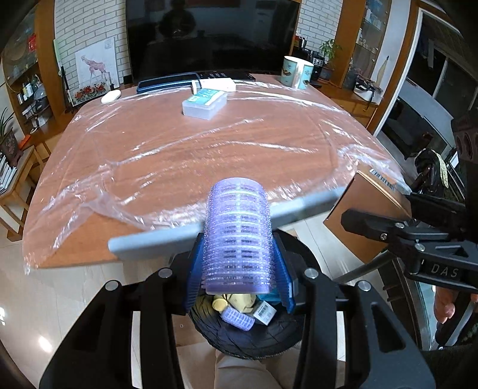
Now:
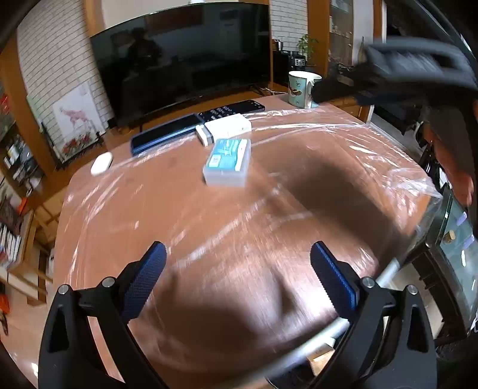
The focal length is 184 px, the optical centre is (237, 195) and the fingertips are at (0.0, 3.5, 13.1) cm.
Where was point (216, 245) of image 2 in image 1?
[172, 147]
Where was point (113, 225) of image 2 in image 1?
[106, 132]
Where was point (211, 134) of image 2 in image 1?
[201, 86]
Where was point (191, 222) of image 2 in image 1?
[161, 133]
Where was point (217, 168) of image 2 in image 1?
[193, 102]
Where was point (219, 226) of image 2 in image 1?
[180, 137]
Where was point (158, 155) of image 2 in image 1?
[156, 95]
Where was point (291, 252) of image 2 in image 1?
[225, 161]
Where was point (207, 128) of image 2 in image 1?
[200, 83]
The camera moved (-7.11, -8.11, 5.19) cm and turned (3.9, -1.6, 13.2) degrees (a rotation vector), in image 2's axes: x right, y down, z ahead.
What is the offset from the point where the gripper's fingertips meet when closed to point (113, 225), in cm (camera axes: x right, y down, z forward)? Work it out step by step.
In image 1: (106, 132)
Lens distortion: too large to triangulate
Depth ~ 21.2 cm
Right of the camera ~ -17.2 cm
Down from the camera ~ 4.1 cm
Offset = (right, down, depth) - fingertips = (-17.2, 4.1, 21.2) - (0.0, 3.5, 13.1) = (-17.2, 0.6, 8.1) cm
Between the fingers? no
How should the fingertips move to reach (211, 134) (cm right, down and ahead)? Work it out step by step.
In image 1: (201, 86)
Lens distortion: too large to triangulate
Depth ~ 30.2 cm
Right of the camera ~ -4.5 cm
Down from the camera ~ -10.6 cm
Offset = (right, down, depth) - fingertips = (-4.5, -10.6, 30.2) - (0.0, 3.5, 13.1) = (-4.5, -14.1, 17.1) cm
Between the fingers? no
